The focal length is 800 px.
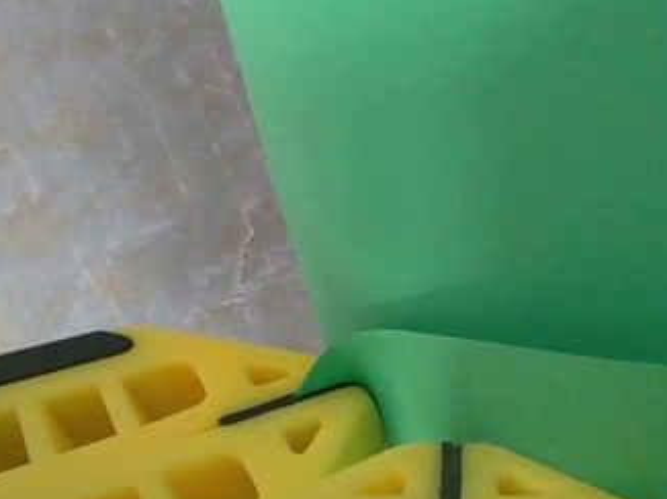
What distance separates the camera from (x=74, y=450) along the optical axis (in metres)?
0.113

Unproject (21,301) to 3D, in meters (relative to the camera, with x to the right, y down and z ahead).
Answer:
(-0.122, 0.020, 0.342)

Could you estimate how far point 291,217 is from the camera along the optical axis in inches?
5.22

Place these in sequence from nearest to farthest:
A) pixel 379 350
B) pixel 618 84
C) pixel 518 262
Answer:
pixel 618 84, pixel 518 262, pixel 379 350

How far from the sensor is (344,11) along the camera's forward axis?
0.329ft

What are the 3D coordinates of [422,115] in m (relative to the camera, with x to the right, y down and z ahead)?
(0.011, -0.016, 0.095)

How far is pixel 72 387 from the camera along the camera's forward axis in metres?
0.120

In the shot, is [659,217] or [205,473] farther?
[205,473]

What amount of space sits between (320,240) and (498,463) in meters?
0.052

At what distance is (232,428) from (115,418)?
0.016 metres

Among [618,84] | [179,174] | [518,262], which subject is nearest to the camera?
[618,84]

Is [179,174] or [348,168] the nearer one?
[348,168]

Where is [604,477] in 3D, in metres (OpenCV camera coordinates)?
(0.029, 0.024, 0.083)

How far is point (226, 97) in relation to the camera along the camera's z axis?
0.138 meters

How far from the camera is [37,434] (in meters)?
0.114

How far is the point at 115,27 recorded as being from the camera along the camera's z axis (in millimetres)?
167

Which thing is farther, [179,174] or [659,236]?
[179,174]

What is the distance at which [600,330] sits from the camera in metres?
0.083

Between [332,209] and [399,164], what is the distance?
0.020m

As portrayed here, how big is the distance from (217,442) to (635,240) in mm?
62

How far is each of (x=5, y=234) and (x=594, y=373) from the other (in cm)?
28.5

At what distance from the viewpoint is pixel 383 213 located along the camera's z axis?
4.31 inches

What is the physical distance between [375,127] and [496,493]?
0.158 feet
